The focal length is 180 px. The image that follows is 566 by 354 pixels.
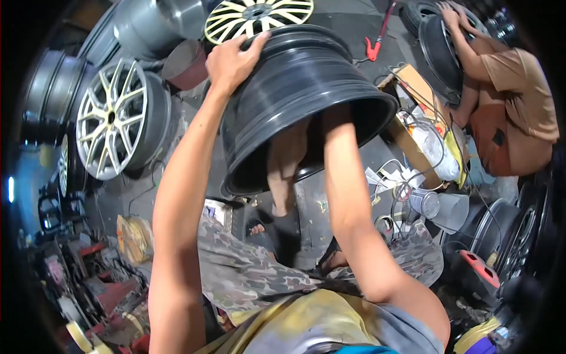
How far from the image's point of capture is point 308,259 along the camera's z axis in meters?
0.74

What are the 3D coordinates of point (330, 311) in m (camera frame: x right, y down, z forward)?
(0.057, 0.171, 0.196)

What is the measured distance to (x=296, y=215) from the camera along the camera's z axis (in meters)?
0.72

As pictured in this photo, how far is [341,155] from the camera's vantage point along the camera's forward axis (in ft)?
1.07

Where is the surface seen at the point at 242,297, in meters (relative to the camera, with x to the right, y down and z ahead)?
(-0.105, 0.259, 0.347)

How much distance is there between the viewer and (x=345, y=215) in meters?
0.32

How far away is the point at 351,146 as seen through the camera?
12.87 inches

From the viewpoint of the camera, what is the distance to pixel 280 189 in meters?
0.54

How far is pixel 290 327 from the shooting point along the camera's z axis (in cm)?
17.8

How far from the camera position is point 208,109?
0.24m

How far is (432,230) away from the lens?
626 millimetres

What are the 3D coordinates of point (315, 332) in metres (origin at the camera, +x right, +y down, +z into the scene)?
(0.031, 0.171, 0.155)
